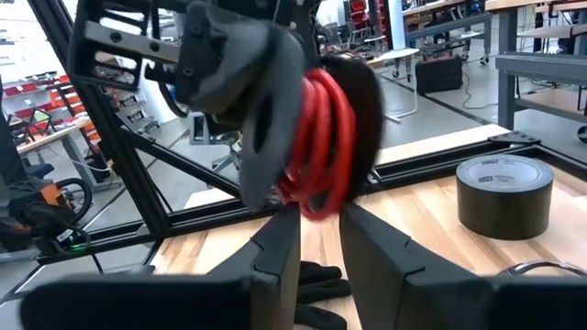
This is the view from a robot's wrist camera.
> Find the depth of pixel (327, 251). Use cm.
45.1 centimeters
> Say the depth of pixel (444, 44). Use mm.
4336 millimeters
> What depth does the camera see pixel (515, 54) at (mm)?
1626 millimeters
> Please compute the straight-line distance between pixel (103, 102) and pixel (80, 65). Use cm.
39.0 centimeters
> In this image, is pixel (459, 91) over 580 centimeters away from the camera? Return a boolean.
false
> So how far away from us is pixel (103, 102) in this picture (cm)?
49.3 centimeters
